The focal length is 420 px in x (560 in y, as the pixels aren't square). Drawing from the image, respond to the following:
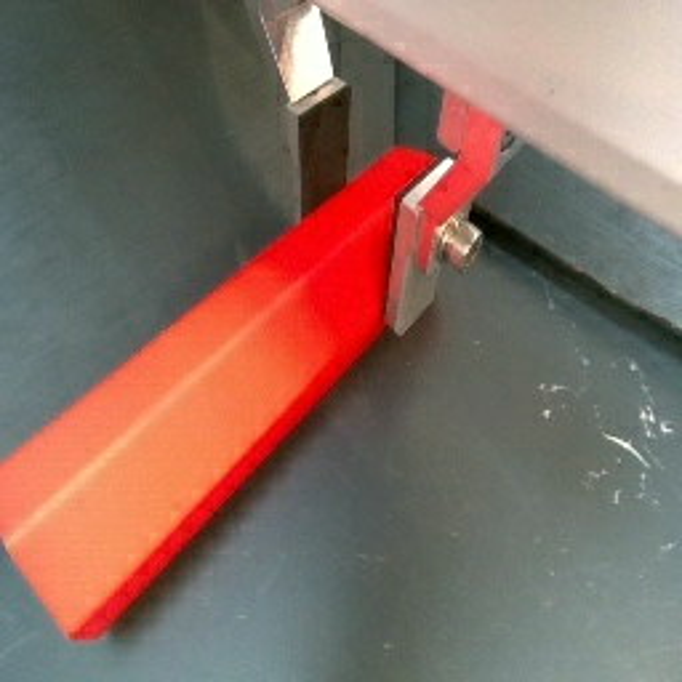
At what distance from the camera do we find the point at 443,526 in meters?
0.126

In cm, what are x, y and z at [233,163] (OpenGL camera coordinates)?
(-3.9, 5.3, -16.3)

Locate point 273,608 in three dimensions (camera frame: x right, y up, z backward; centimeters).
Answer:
(-1.7, -5.5, -11.5)

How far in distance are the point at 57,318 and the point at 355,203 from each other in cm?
10.0

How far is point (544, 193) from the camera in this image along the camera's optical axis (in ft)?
0.567

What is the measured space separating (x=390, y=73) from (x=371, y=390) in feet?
0.422

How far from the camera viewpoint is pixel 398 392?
0.151m

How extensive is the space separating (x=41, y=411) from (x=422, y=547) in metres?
0.122

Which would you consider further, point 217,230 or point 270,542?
point 217,230

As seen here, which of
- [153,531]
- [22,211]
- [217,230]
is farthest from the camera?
[217,230]

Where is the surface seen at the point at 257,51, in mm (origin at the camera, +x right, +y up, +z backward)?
(-31, 89, -169)

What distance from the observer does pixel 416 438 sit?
14.2cm

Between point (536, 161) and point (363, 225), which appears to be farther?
point (536, 161)

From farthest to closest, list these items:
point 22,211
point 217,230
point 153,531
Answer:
point 217,230, point 22,211, point 153,531

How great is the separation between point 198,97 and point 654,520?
0.615 feet

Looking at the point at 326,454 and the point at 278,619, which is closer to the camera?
the point at 278,619

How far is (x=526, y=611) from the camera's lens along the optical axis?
11.4 cm

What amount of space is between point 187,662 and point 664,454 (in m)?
0.155

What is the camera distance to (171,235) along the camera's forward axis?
151mm

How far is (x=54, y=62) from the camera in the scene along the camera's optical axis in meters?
0.132

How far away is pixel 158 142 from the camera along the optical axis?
14.8cm

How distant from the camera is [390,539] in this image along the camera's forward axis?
12.5cm

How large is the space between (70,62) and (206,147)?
4.6 centimetres
